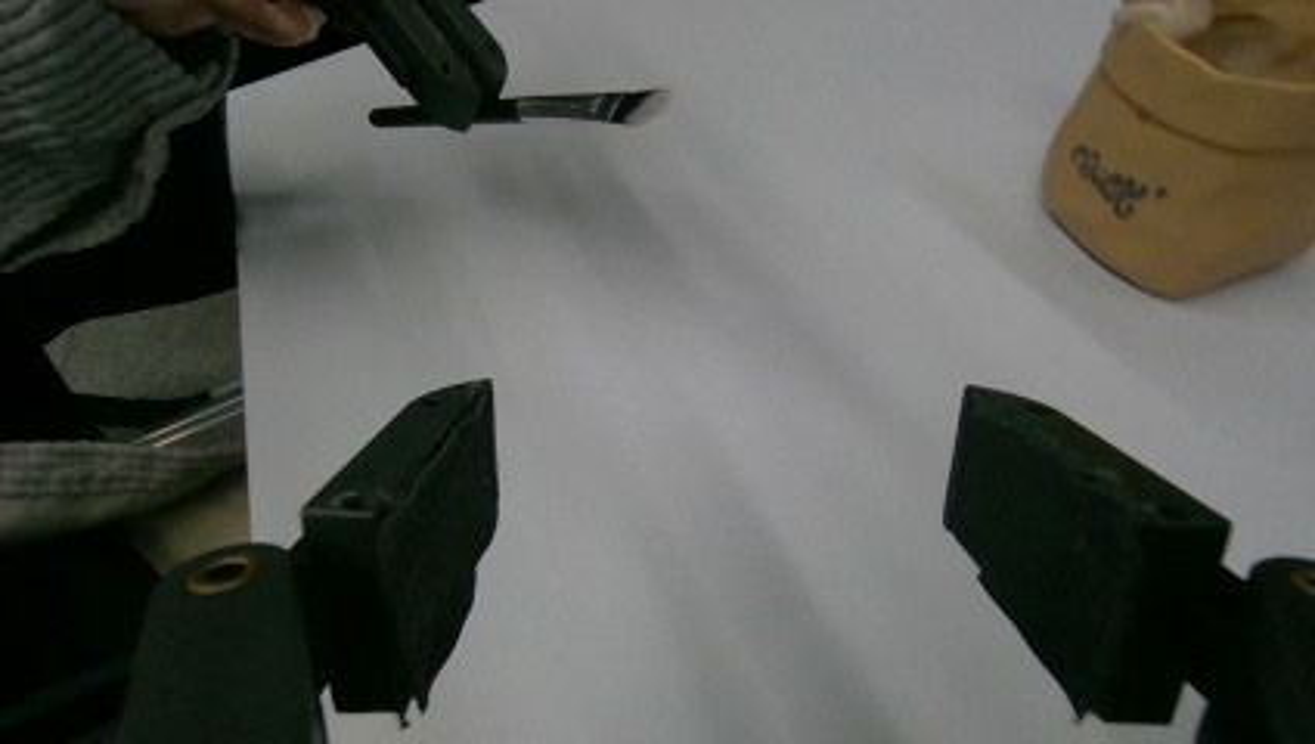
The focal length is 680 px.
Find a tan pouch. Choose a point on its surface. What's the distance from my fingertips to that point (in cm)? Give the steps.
Where the fingertips would meet: pixel (709, 411), depth ≈ 11.2 cm
Tan pouch: pixel (1180, 159), depth ≈ 19.6 cm
Forward = object depth - fingertip depth = 19.6 - 11.2 = 8.4 cm
Right of the fingertips ≈ 14.5 cm
Down from the fingertips ≈ -6.9 cm
Distance = sqrt(forward^2 + right^2 + down^2) = sqrt(8.4^2 + 14.5^2 + (-6.9)^2) = 18.1 cm
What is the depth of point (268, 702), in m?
0.049
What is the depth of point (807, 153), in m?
0.314
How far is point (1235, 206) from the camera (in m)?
0.196
